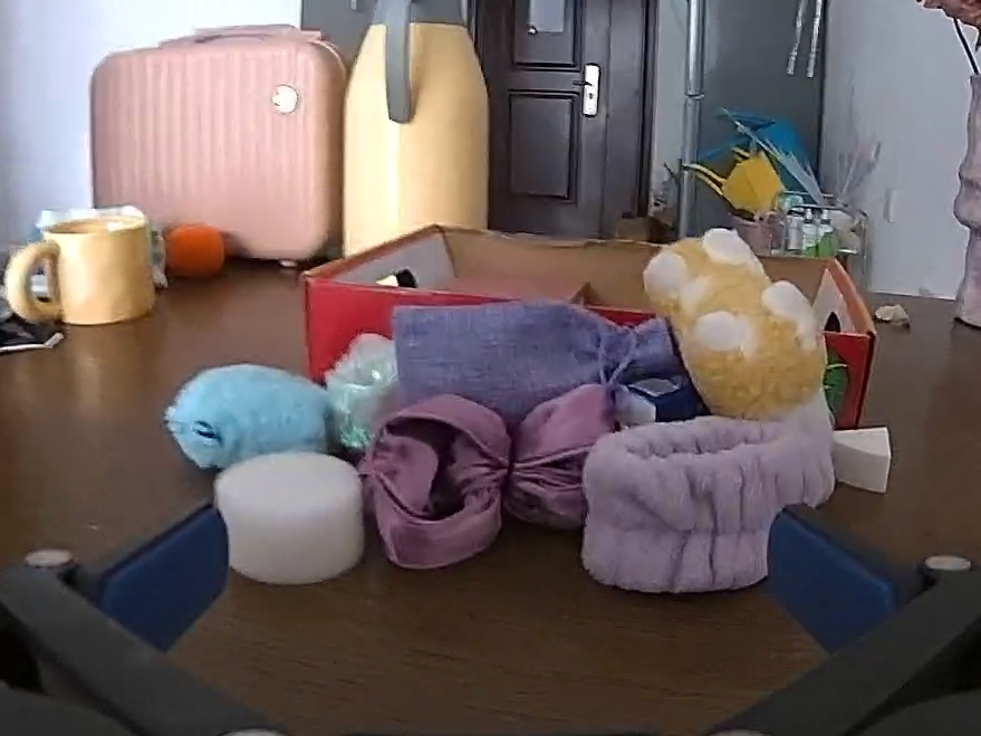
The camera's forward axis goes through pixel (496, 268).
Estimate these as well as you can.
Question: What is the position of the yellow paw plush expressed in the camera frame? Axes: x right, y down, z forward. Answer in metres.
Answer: 0.102, 0.011, 0.331

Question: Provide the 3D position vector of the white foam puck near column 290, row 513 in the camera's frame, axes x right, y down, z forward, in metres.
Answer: -0.079, 0.077, 0.300

